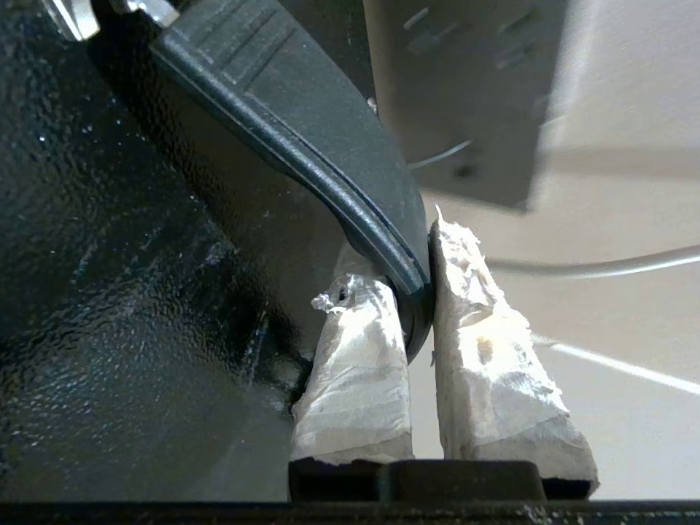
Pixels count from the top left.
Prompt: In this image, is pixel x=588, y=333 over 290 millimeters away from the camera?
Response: Yes.

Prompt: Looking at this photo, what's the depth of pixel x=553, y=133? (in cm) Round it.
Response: 26 centimeters.

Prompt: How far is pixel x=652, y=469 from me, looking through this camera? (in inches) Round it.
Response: 17 inches.

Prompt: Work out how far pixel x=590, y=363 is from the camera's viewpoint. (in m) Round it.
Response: 0.48 meters.

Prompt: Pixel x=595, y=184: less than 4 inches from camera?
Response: No.

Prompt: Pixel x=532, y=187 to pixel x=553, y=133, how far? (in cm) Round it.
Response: 5 centimeters.

